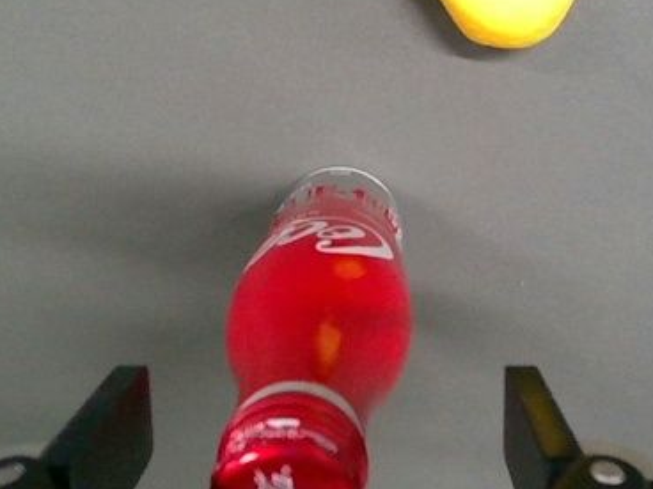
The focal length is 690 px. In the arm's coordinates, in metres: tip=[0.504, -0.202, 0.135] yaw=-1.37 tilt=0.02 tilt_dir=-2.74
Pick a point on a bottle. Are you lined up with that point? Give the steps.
Bottle: pixel (320, 319)
Where the gripper would land: (318, 386)
Gap right in the picture ≈ 0.002 m
Gap up in the picture ≈ 0.019 m
Picture right, in the arm's axes = (cos(yaw), sin(yaw)) = (cos(-1.37), sin(-1.37)) = (0.199, -0.980)
Picture up, in the arm's axes = (-sin(yaw), cos(yaw)) = (0.980, 0.199)
Move = gap right · picture right + gap up · picture up = 0.002 · (0.199, -0.980) + 0.019 · (0.980, 0.199) = (0.019, 0.002) m
Target = tip + move = (0.504, -0.202) + (0.019, 0.002) = (0.523, -0.200) m
Distance to move = √(0.019² + 0.002²) = 0.019 m
Lined up (within 0.02 m)? 0.019 < 0.02, so yes
